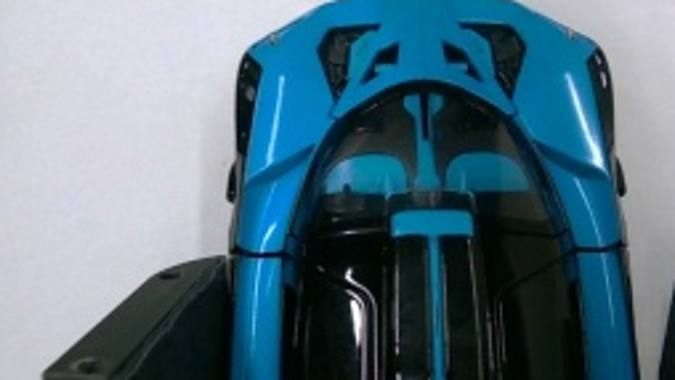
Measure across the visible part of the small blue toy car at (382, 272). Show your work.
Physical size ≈ 5.4 cm
Edges: (232, 272), (625, 272)
Size in pixels = 625 - 232 = 393 px
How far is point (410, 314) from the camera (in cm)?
7.2
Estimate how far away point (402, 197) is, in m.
0.08
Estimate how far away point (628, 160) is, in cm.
12.3
